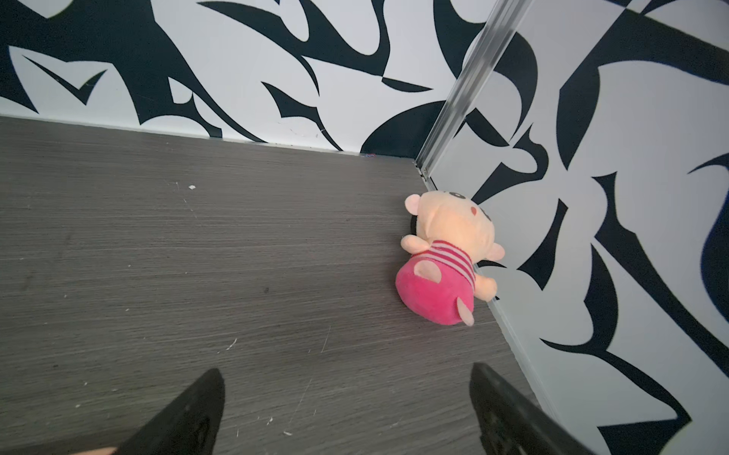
Prompt: What's the approach distance from the fingertips to the pink plush doll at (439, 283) in meters? A rough figure will do. Just the number.
Response: 0.16

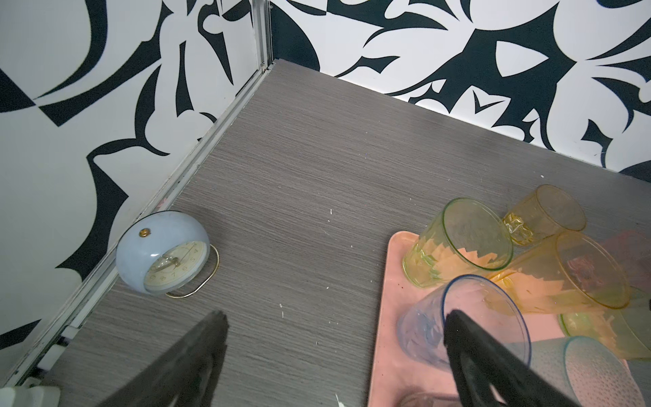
Prompt: What's the approach distance from the fingertips to the alarm clock in meters? A rough figure will do. Just the number.
Response: 0.13

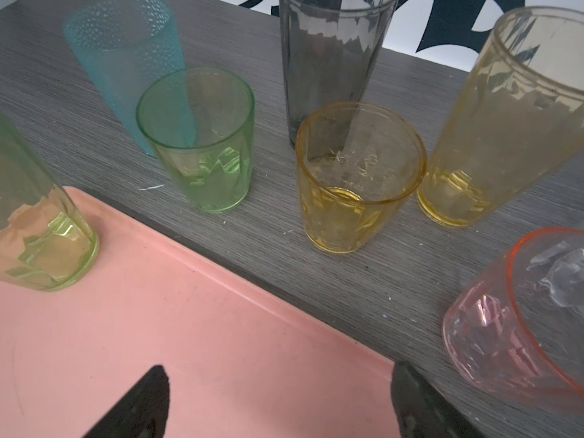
Prompt: What's the approach distance from the fingertips to the tray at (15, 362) in meters? A rough figure will do. Just the number.
Response: 0.07

